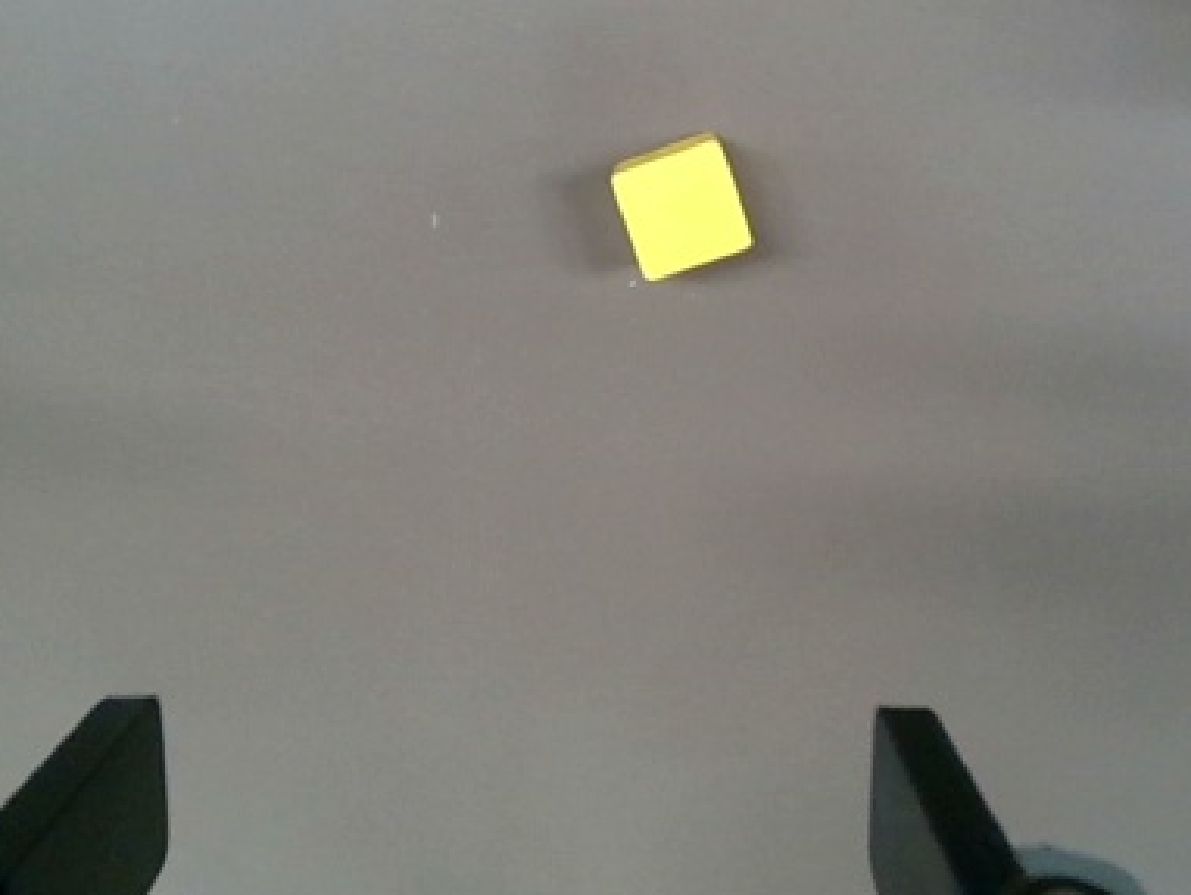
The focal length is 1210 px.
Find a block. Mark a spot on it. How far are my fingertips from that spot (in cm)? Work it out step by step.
Where the fingertips would meet: pixel (530, 737), depth ≈ 16.4 cm
Block: pixel (681, 207), depth ≈ 52.5 cm
Ahead = object depth − fingertip depth = 52.5 − 16.4 = 36.1 cm
Right of the fingertips ≈ 4.2 cm
Down from the fingertips ≈ -9.9 cm
Total distance = √(ahead² + right² + down²) = √(36.1² + 4.2² + (-9.9)²) = 37.7 cm
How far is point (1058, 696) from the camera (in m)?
0.613
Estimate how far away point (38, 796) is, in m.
0.125
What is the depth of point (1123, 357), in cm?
57.4
